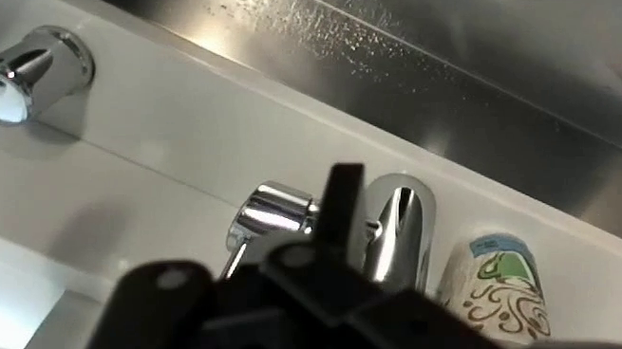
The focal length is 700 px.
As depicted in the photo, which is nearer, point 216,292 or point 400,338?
point 400,338

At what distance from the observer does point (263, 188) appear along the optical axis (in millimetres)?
434

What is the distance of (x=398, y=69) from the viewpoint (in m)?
0.61

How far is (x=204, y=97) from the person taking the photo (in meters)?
0.48

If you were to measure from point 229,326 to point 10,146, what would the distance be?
42.4 centimetres

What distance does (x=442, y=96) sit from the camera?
1.996ft

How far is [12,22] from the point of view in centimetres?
47.4

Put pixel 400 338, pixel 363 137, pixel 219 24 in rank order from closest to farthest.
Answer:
1. pixel 400 338
2. pixel 363 137
3. pixel 219 24

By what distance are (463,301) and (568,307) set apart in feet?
0.41

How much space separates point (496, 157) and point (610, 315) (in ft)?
0.52

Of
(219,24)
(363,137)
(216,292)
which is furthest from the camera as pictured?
(219,24)

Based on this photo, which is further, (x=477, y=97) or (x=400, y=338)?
(x=477, y=97)

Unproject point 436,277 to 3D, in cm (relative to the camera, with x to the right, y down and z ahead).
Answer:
(9.3, 7.6, 51.2)

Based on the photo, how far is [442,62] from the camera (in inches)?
24.58

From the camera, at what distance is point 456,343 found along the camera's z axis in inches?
3.46

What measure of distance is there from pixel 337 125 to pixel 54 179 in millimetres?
187

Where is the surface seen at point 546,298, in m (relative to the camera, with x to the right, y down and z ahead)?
(0.175, 0.093, 0.507)

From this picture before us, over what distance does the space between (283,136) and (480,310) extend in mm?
175

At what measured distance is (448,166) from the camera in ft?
1.57

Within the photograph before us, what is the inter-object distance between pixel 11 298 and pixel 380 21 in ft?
1.15

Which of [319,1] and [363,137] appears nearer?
[363,137]

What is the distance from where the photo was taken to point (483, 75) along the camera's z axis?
0.62 meters

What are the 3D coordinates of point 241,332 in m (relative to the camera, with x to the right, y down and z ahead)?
(-0.010, 0.025, 0.117)
